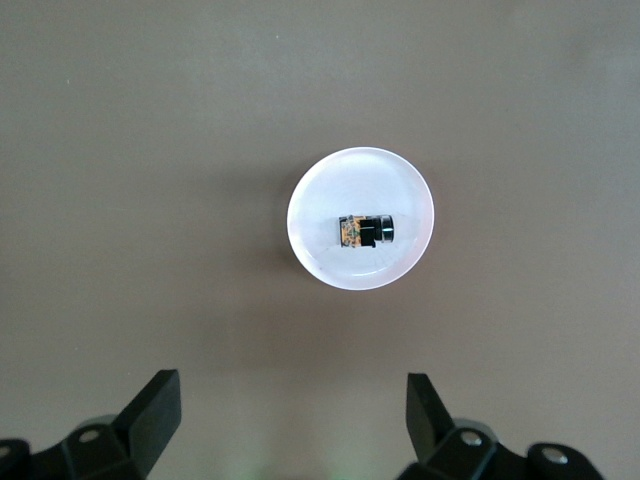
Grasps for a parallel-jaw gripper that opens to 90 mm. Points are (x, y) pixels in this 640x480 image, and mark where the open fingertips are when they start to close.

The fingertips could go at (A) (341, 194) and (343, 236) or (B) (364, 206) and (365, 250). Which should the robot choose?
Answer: B

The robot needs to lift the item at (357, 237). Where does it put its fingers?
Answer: [[364, 250], [365, 207]]

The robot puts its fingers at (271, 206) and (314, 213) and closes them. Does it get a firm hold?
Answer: Yes

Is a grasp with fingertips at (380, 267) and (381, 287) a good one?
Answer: Yes

